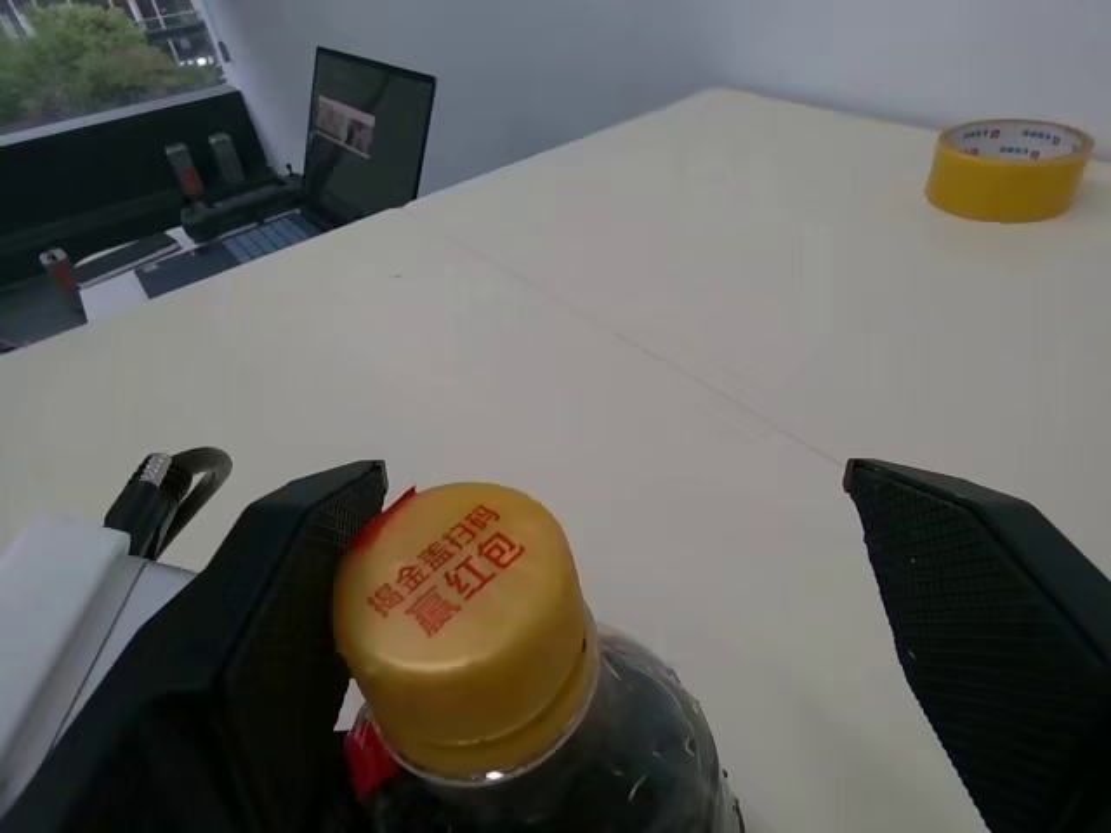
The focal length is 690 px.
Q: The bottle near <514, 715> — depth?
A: 2.8in
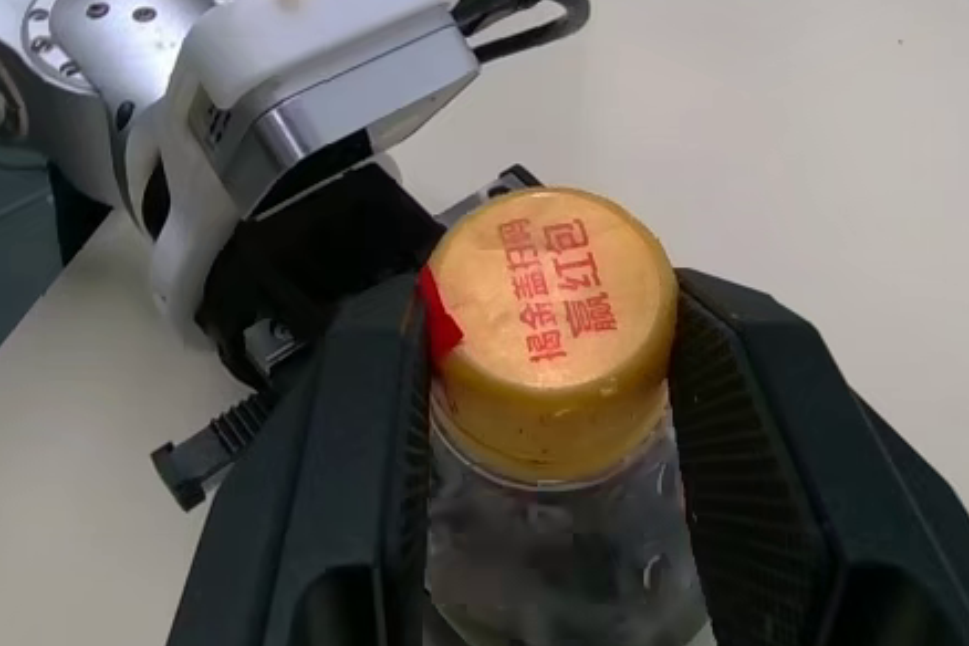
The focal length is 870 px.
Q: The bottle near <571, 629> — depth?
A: 5.5in
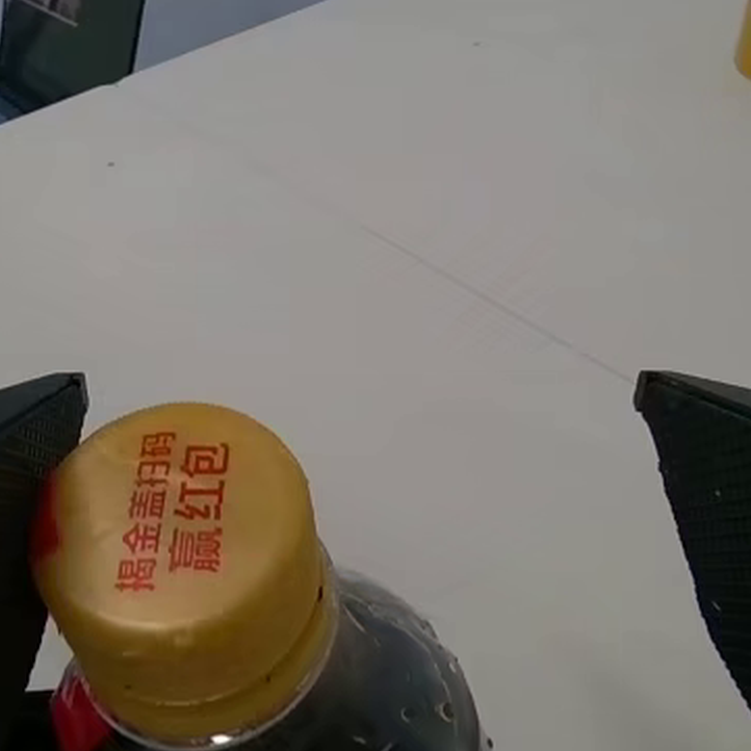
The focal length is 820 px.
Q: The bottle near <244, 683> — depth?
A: 3.1in
